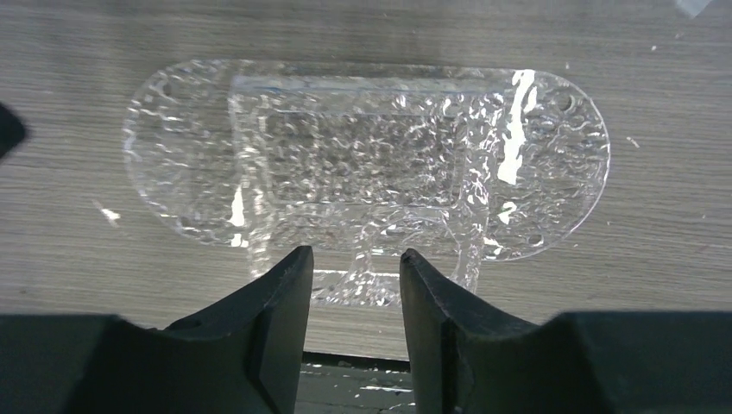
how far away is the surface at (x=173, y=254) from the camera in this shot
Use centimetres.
That's 26.2 centimetres.
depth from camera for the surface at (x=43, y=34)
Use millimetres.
216 millimetres, roughly.
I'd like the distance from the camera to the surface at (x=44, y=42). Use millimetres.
217 millimetres.
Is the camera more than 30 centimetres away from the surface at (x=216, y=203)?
no
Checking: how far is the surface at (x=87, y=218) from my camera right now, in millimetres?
I'd say 256 millimetres.
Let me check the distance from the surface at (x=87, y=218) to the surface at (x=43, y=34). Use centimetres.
Around 11.6 centimetres.
